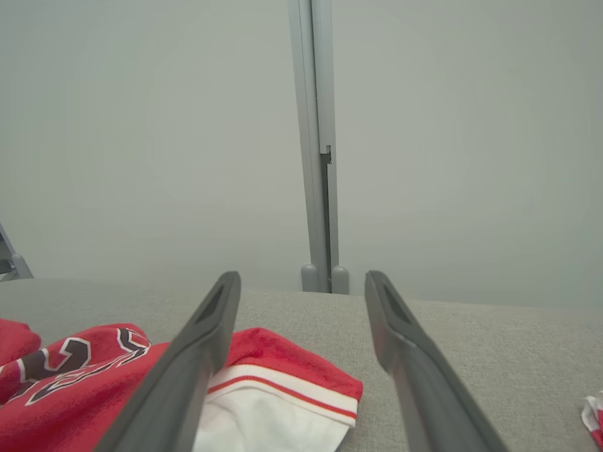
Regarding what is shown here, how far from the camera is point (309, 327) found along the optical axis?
0.317 meters

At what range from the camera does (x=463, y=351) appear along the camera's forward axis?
10.64 inches

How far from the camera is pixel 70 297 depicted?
1.383ft

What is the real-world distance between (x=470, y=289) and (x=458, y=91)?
0.389 meters

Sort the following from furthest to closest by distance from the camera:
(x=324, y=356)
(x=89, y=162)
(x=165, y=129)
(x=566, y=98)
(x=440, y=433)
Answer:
(x=89, y=162) → (x=165, y=129) → (x=566, y=98) → (x=324, y=356) → (x=440, y=433)

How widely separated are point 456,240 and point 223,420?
573 mm

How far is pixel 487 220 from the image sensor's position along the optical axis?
0.590 metres

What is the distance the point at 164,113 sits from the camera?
2.208ft

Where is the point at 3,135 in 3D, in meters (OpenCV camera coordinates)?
(-0.792, -0.241, 0.801)

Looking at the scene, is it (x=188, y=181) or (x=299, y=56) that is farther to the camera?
(x=188, y=181)

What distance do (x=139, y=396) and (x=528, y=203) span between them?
0.673 m

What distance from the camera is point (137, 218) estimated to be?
0.801m

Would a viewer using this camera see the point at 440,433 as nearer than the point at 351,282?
Yes

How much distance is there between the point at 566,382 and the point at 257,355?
0.243 m

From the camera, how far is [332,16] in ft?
1.756

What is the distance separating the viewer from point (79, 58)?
0.670m

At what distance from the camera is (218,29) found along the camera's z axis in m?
0.587

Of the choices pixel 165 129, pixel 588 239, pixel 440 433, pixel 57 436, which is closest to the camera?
pixel 440 433

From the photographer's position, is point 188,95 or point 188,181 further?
point 188,181

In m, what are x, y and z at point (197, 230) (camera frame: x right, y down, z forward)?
(-0.261, 0.013, 0.768)

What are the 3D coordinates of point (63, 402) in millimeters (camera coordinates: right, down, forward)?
(-131, 97, 156)

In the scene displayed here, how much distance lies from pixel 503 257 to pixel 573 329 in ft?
1.114

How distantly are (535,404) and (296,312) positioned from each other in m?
0.226
